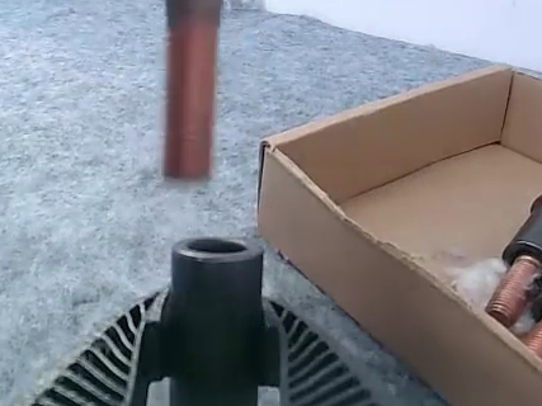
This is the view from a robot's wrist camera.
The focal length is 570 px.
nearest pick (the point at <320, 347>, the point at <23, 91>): point at <320, 347>
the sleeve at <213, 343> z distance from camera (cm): 11.7
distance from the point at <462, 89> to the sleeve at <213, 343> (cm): 21.4
